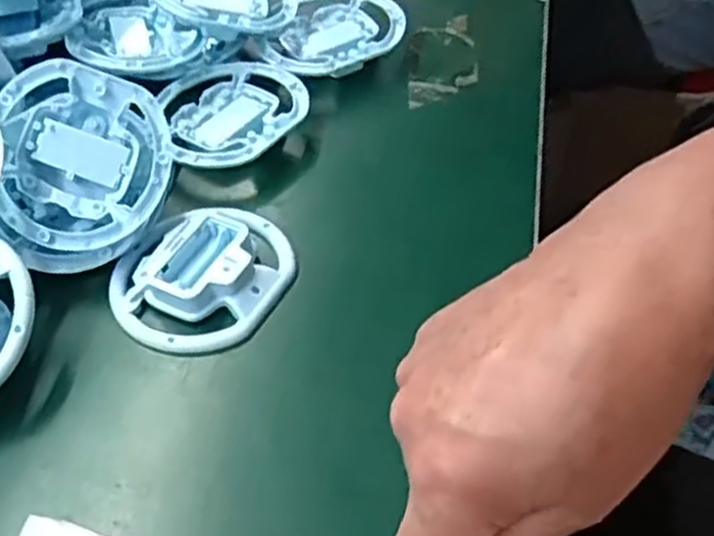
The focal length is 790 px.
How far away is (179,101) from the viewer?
1.792 feet

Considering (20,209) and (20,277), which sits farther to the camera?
(20,209)

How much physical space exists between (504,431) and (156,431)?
20.2 centimetres

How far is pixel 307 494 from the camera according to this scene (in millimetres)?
354

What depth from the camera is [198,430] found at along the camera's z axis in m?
0.375

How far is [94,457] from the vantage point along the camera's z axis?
14.35 inches

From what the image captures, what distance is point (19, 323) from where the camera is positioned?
0.376 m

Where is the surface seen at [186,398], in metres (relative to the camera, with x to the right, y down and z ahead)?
(-0.086, 0.066, 0.388)

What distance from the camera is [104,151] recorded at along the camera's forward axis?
44.0cm

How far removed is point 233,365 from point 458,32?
12.78 inches

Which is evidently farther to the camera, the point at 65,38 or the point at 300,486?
the point at 65,38

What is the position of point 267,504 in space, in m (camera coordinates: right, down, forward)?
(-0.041, 0.106, 0.348)

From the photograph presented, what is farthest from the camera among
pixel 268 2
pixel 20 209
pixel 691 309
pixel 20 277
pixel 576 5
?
pixel 576 5

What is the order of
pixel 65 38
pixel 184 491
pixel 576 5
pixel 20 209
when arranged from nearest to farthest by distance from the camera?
1. pixel 184 491
2. pixel 20 209
3. pixel 65 38
4. pixel 576 5

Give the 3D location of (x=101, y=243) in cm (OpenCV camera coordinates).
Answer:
(-14.4, -1.4, 43.0)

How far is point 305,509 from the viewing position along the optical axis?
0.347 m

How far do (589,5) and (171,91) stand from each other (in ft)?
1.938

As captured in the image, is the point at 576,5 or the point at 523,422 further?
the point at 576,5

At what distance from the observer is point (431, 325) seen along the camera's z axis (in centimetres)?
28.8

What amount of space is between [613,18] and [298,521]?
79.9cm

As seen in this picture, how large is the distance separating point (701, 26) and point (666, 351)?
77.9 cm

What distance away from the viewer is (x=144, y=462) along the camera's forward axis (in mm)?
362

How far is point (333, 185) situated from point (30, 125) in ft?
0.601
